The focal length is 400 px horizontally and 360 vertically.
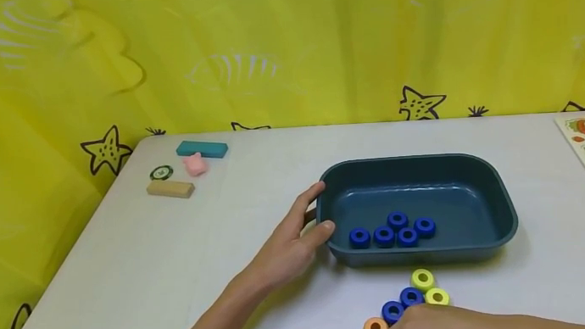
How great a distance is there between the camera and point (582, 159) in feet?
1.88

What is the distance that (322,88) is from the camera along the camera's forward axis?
2.225ft

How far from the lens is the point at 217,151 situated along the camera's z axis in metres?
0.72

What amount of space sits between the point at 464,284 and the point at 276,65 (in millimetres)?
443

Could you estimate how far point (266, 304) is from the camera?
0.52m

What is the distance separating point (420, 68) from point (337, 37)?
15.1 centimetres

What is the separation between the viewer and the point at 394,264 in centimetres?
52.2

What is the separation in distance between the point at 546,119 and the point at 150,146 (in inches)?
28.26

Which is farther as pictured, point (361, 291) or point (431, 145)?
point (431, 145)

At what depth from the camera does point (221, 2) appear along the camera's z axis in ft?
1.82

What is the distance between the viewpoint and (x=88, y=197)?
70.4 centimetres

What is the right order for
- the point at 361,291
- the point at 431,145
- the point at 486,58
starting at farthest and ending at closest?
the point at 431,145 → the point at 486,58 → the point at 361,291

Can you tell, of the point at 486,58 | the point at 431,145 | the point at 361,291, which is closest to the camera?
the point at 361,291

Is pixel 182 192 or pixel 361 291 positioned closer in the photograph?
pixel 361 291

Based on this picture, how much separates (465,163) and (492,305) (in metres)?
0.23

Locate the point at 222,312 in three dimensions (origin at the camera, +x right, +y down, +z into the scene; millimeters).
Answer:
(-70, 165, 432)

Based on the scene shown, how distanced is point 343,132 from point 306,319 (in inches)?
14.45

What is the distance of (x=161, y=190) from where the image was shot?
68.6 centimetres

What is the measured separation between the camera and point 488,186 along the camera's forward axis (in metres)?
0.56

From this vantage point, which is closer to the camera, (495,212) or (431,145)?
(495,212)

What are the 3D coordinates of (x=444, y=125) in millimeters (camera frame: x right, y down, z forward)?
(272, -76, 690)

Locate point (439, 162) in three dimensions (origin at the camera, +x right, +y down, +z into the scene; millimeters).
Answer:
(225, -3, 596)

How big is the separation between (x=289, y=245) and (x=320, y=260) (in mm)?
97
